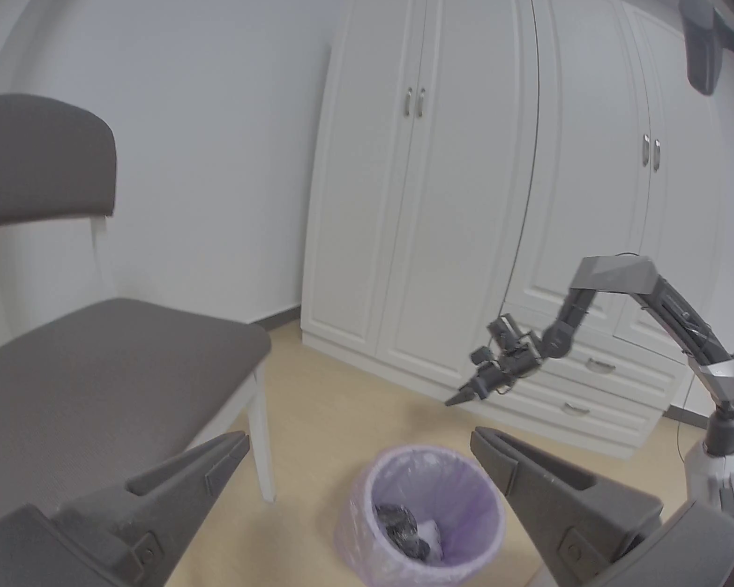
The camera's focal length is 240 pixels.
(1) If I'm looking through this camera, how far away is the spot at pixel (414, 526)?
Solution: 30.1 cm
(2) What's the distance to the spot at pixel (354, 309) from the camera position?
Solution: 97.6 cm
(3) how far between the spot at pixel (489, 292) and the spot at pixel (168, 218)
Solution: 106.8 cm
